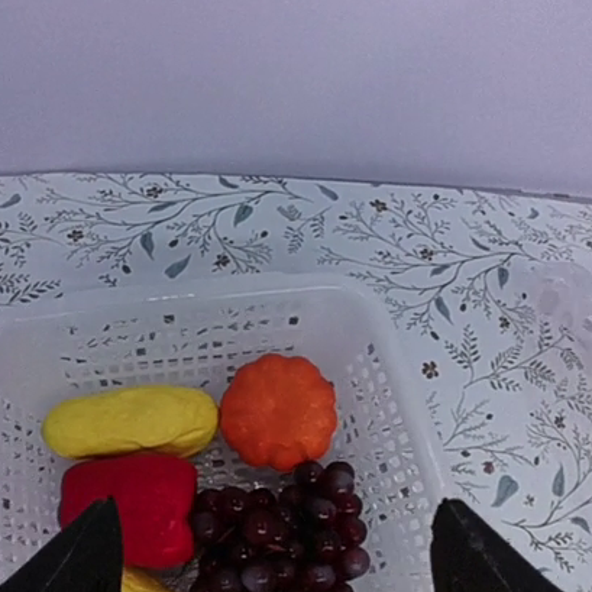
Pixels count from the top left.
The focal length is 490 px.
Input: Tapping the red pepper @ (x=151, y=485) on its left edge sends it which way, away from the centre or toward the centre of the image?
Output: toward the centre
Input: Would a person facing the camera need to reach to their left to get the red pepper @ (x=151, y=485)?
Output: no
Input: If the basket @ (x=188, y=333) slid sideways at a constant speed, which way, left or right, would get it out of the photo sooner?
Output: left
